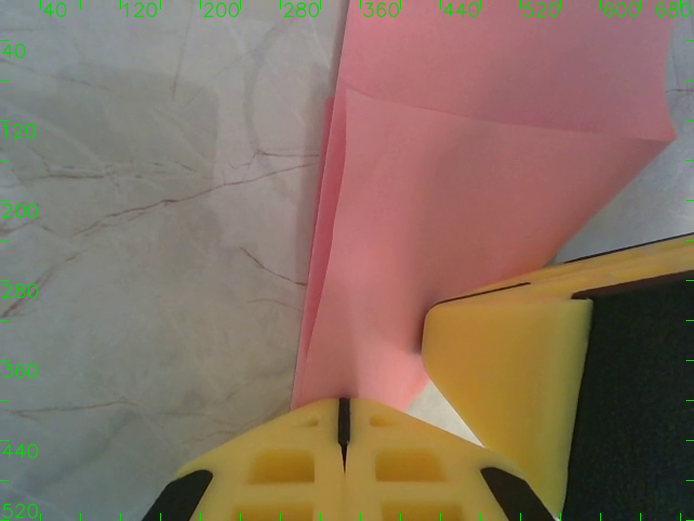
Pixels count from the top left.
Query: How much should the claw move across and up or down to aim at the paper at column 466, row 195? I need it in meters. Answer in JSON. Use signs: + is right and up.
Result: {"right_m": 0.027, "up_m": 0.044}
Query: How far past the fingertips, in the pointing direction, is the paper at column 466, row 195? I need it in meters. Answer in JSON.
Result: {"estimate_m": 0.022}
